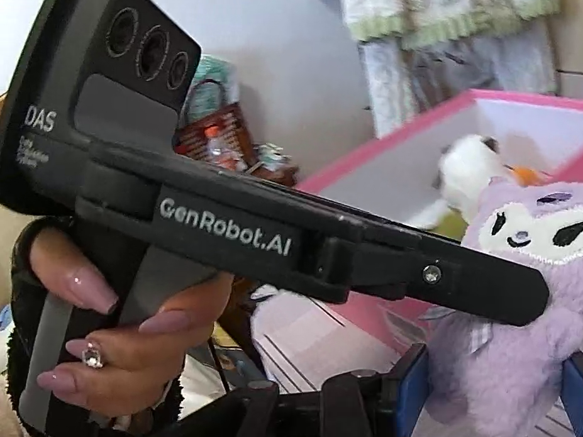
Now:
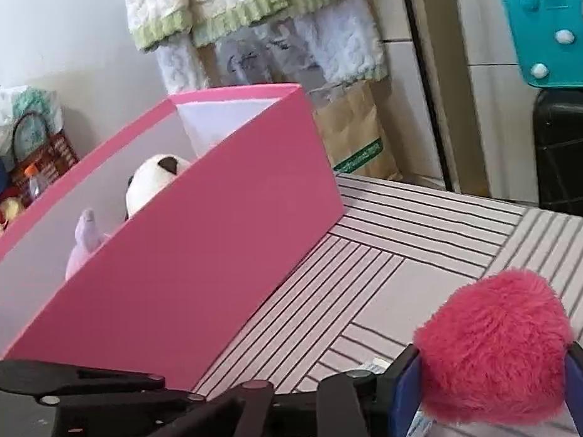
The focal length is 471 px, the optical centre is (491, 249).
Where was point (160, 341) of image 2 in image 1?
hidden
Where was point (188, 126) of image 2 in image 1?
[484, 120]
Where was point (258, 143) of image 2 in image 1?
out of view
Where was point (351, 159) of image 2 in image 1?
hidden
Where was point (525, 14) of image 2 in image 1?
out of view
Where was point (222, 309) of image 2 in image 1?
hidden
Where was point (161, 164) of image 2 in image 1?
[485, 142]
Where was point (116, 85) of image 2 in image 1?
[291, 71]
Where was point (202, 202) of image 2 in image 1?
out of view
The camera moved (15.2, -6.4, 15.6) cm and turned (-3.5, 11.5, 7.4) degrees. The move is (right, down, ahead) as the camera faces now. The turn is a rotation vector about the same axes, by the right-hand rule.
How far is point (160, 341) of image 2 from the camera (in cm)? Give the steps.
Match in image 1: hidden, so can't triangulate
Depth by eye: about 21.2 cm
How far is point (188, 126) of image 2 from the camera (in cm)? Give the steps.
Match in image 1: (484, 120)
Lens distortion: too large to triangulate
Depth by eye: about 37.3 cm
